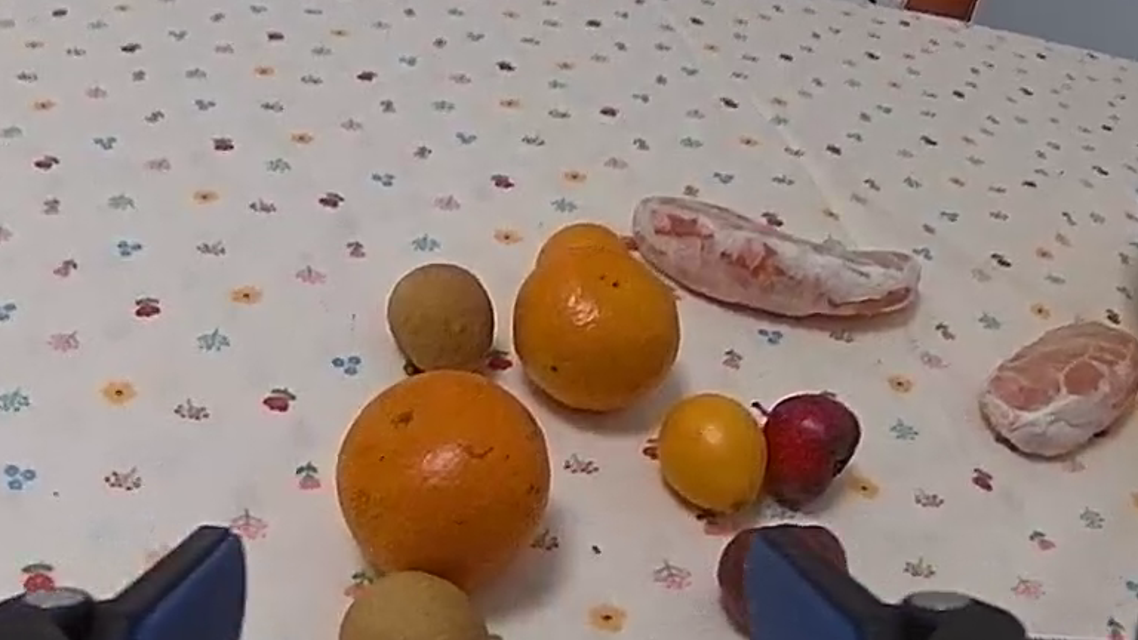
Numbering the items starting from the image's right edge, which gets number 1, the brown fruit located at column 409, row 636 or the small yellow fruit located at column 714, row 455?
The small yellow fruit.
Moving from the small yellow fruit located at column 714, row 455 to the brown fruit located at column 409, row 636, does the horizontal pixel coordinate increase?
No.
